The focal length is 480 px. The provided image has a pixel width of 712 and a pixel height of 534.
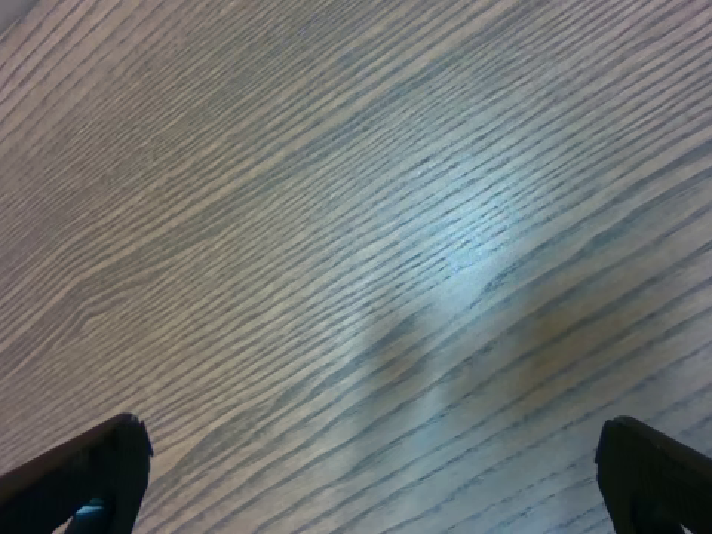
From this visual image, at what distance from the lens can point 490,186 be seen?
0.636ft

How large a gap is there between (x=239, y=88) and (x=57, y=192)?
119mm

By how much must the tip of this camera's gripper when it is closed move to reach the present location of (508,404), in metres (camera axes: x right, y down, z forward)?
(0.058, 0.020, 0.095)

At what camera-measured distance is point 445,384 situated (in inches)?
7.79

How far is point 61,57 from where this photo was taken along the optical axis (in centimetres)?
26.4

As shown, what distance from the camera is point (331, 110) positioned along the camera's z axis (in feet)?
0.71

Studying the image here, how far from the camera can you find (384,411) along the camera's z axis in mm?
205

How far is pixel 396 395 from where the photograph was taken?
20.4 cm

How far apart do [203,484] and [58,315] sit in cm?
12.0

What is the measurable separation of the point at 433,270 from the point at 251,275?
0.09 meters

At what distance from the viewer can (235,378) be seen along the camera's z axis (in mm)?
228

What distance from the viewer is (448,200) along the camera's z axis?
7.83 inches

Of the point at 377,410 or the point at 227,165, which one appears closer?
the point at 377,410

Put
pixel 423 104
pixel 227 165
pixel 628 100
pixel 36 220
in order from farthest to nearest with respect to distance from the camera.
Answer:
pixel 36 220
pixel 227 165
pixel 423 104
pixel 628 100

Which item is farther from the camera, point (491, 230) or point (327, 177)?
point (327, 177)

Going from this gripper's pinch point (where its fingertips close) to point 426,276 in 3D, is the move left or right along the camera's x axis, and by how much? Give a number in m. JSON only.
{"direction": "right", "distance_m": 0.027}

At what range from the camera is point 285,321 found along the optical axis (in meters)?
0.22

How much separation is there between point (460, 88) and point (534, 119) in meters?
0.03

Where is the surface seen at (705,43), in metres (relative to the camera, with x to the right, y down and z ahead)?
(0.129, -0.082, 0.171)

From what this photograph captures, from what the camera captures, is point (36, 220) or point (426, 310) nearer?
point (426, 310)

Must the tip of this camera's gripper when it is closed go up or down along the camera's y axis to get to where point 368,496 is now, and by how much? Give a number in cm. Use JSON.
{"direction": "down", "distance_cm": 6.4}

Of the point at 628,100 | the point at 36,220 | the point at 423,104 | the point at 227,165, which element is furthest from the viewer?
the point at 36,220

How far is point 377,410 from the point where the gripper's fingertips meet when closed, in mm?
115

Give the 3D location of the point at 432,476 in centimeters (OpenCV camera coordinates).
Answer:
(3.2, 8.7, 19.9)

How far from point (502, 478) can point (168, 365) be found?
16.3 cm

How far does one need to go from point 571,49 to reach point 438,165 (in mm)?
68

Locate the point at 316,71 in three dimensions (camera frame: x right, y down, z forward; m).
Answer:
(-0.018, -0.089, 0.219)
